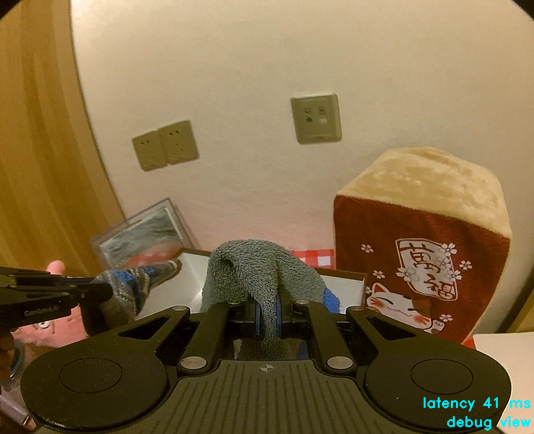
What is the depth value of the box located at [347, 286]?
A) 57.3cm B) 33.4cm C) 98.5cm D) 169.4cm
B
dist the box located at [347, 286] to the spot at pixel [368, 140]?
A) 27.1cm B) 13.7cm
A
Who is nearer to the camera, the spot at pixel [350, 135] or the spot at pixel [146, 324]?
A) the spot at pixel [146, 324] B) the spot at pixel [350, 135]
A
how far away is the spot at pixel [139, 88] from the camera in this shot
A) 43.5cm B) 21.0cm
A
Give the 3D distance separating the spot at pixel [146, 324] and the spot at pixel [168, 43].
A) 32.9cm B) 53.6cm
B
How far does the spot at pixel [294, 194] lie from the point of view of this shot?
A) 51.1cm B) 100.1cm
A
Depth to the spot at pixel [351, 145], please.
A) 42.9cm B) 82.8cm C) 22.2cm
A
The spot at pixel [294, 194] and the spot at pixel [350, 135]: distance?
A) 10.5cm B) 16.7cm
B
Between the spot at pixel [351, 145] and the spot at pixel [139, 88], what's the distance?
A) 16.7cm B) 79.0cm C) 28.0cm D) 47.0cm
D
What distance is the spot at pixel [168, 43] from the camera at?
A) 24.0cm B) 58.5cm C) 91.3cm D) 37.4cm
D
